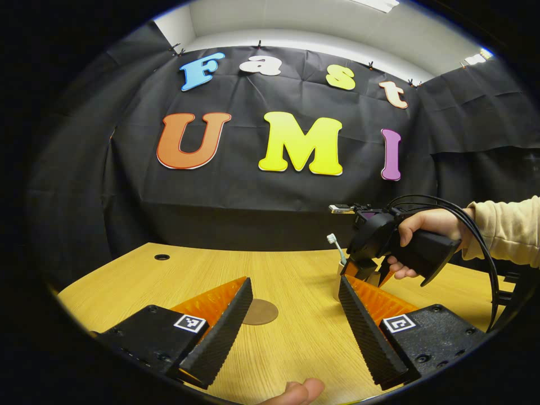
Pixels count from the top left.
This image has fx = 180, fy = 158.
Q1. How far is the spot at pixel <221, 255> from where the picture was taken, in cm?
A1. 56.4 cm

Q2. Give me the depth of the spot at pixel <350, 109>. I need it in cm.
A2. 70.4 cm

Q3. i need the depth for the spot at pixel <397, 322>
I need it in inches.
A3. 2.1 in

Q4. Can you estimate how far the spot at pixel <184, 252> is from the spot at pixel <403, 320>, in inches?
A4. 24.3 in

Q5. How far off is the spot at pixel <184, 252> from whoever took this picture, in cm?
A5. 54.0 cm

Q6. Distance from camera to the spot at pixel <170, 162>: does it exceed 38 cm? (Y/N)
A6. Y

